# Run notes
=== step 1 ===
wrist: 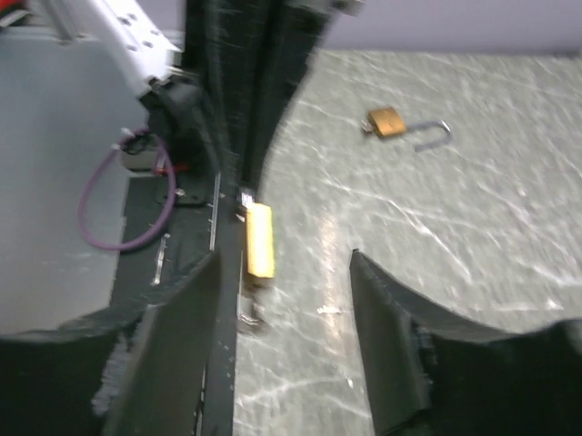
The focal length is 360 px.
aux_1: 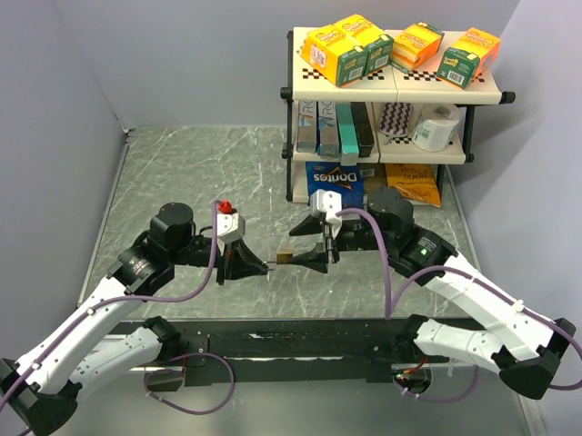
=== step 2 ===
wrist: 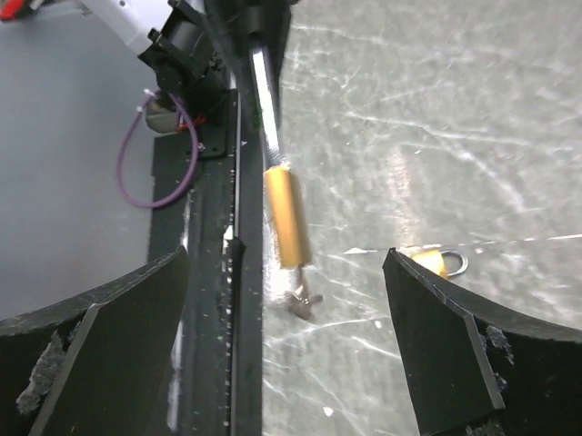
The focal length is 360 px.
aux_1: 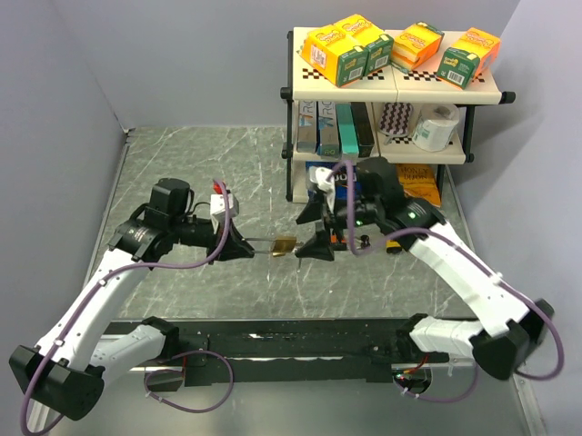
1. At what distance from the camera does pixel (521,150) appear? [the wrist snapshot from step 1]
59.9 centimeters.
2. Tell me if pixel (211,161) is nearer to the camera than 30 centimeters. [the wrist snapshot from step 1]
No.
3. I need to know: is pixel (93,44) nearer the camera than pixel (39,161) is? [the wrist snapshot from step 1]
No.
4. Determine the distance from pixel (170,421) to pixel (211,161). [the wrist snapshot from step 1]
48.2 centimeters.
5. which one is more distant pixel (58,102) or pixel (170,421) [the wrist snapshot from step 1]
Pixel (58,102).
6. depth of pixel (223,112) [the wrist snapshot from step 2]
52.6 centimeters.
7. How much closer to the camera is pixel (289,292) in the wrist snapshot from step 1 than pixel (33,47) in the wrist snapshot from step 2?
20.4 centimeters.
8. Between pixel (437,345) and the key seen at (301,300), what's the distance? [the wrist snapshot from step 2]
33.8 centimeters.
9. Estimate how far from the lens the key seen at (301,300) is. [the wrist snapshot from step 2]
42.3 centimeters.
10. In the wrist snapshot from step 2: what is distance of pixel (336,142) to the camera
48.4 centimeters.
